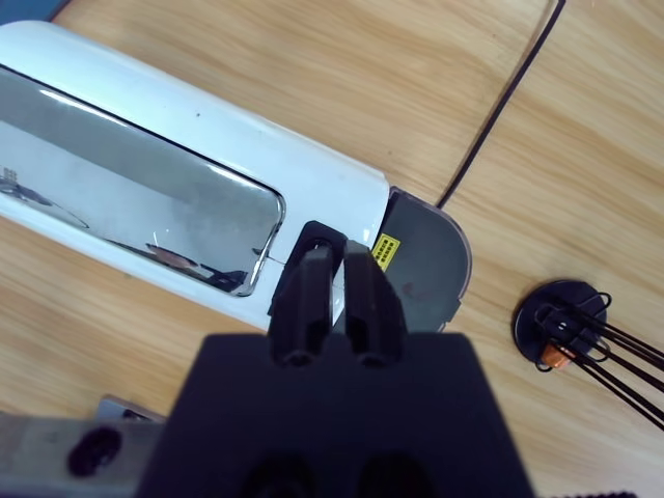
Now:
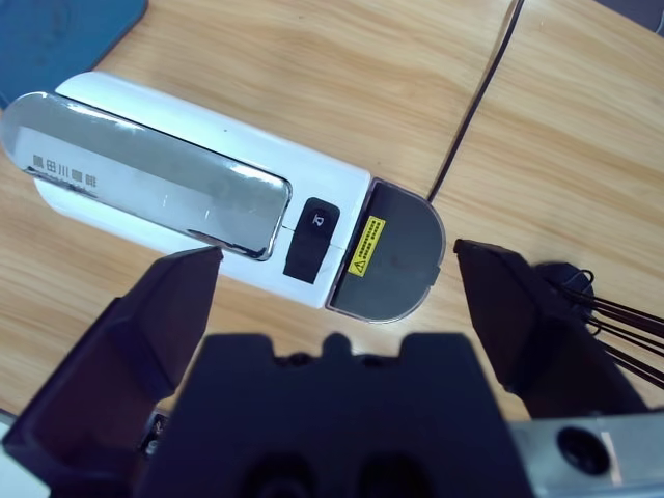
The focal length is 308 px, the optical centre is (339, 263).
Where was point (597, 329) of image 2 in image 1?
[603, 356]
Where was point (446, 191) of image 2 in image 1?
[463, 191]
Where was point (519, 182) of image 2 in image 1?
[545, 188]
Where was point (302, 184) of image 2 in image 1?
[299, 200]
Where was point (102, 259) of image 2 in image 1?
hidden
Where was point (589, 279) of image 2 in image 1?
[606, 303]
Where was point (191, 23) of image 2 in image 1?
out of view
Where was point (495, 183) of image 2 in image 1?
[519, 187]
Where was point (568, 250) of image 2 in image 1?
[587, 268]
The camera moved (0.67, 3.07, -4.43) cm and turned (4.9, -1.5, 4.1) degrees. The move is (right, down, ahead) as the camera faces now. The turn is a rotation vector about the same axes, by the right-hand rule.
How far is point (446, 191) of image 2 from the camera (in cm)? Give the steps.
Match in image 1: (463, 191)
Lens distortion: small
Corrected for the turn = (463, 191) rotated by (-4.9, 1.5, -4.1) degrees = (466, 209)
Parallax in x = 466 - 446 = 20 px
Pixels from centre = 466 - 339 = 127 px
Depth = (focal length * move right - pixels from centre * move ahead) / parallax = (308 * 0.67 - 127 * (-4.43)) / 20 = (206.36 - (-562.61)) / 20 = 768.97 / 20 = 38.4 cm
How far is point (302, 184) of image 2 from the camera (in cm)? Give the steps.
Match in image 1: (299, 200)
Lens distortion: small
Corrected for the turn = (299, 200) rotated by (-4.9, 1.5, -4.1) degrees = (304, 230)
Parallax in y = 230 - 184 = 46 px
Pixels from centre = 230 - 263 = -33 px
Depth = (focal length * move down - pixels from centre * move ahead) / parallax = (308 * 3.07 - (-33) * (-4.43)) / 46 = (945.56 - 146.19) / 46 = 799.37 / 46 = 17.4 cm
